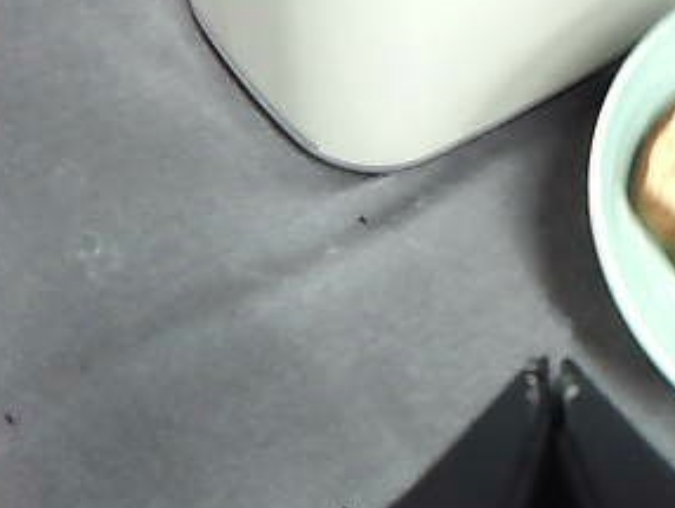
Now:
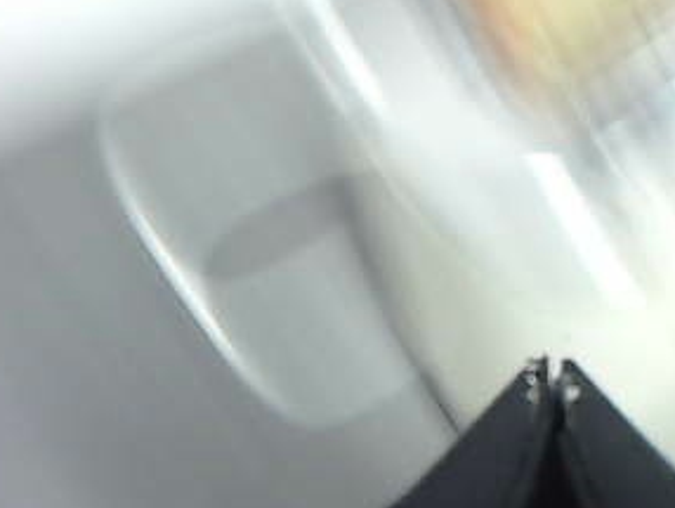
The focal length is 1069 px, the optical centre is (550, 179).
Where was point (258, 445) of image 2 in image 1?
[18, 109]
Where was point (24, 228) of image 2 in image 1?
out of view
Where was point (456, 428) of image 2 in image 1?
[252, 117]
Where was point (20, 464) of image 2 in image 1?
out of view
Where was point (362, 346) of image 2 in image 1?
[149, 16]
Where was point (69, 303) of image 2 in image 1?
out of view
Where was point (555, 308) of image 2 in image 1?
out of view
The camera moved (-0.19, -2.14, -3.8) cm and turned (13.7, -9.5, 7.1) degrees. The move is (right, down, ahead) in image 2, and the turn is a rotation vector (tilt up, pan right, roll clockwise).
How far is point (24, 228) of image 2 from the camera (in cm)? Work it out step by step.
Match in image 1: out of view, so can't triangulate
Depth by eye ≈ 62.6 cm
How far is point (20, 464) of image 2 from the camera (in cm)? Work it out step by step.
Match in image 1: out of view, so can't triangulate
Depth by eye ≈ 51.2 cm
